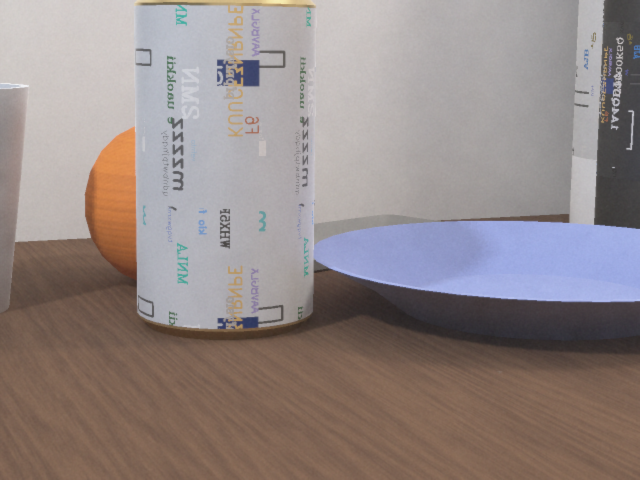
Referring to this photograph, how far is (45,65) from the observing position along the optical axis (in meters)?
0.648

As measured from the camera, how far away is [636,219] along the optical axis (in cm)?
61.1

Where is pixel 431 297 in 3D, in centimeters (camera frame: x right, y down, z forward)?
(3.9, 2.0, 44.2)

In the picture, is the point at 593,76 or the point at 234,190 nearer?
the point at 234,190

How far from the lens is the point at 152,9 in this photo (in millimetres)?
439

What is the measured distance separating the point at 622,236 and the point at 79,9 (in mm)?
294

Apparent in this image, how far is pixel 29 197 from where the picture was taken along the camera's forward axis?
0.655 m

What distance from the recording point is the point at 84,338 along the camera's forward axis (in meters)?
0.452

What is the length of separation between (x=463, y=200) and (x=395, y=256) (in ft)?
0.686

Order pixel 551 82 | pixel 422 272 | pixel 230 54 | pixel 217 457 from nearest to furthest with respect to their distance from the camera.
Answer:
pixel 217 457, pixel 230 54, pixel 422 272, pixel 551 82

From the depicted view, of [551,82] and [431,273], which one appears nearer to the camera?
[431,273]

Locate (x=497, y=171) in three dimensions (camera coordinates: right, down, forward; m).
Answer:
(0.106, -0.041, 0.759)

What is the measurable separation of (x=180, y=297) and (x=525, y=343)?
12.4 centimetres

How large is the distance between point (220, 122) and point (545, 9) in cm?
37.4

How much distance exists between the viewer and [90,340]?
450 mm

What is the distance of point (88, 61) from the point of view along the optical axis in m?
0.656

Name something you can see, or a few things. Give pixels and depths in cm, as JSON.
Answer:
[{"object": "plate", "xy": [500, 272], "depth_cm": 56.3}]

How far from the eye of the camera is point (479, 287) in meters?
0.531
